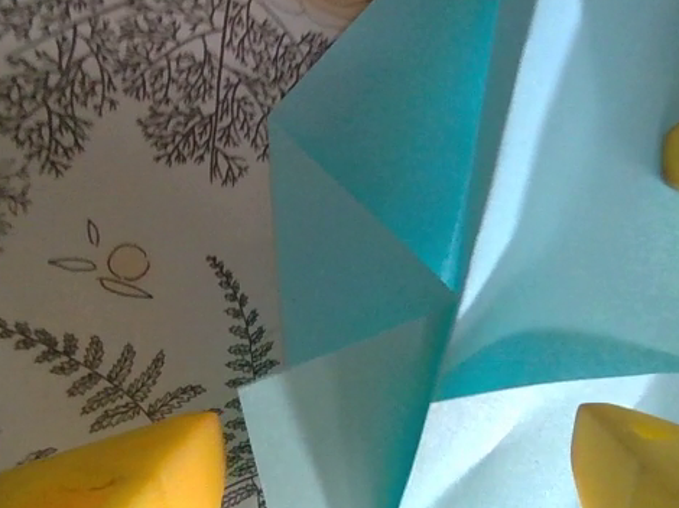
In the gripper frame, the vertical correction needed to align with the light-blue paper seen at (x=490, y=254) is 1.7 centimeters up.
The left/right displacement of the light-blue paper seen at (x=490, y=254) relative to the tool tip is 1.9 centimeters right.
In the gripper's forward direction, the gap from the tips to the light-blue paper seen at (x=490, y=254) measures 3.2 centimeters.
